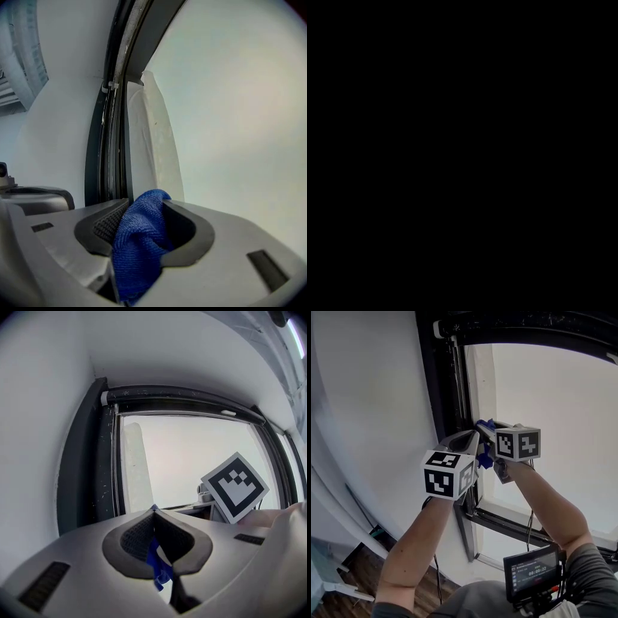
Distance of the surface at (121,135) from the lens?
A: 10.5 cm
B: 15.1 cm
B
Is the surface at (140,81) further back in the scene than the surface at (123,146)?
A: Yes
B: No
A
Between the surface at (101,214) and the surface at (99,127), what's the distance?
A: 79.4 cm
B: 18.0 cm
C: 37.7 cm
D: 8.5 cm
B
Let me know the depth of the surface at (101,214).
A: 12.0 cm
B: 53.2 cm
C: 25.2 cm
D: 5.7 cm
D
Depth estimate for the surface at (89,125), please.
A: 12.7 cm
B: 20.2 cm
C: 32.2 cm
D: 8.0 cm
B
Tell me the distance from the viewpoint to the surface at (99,127).
A: 31.6 cm
B: 17.6 cm
B
Please tell me the depth of the surface at (87,82) as seen from the camera.
A: 23.2 cm
B: 11.5 cm
C: 5.7 cm
A
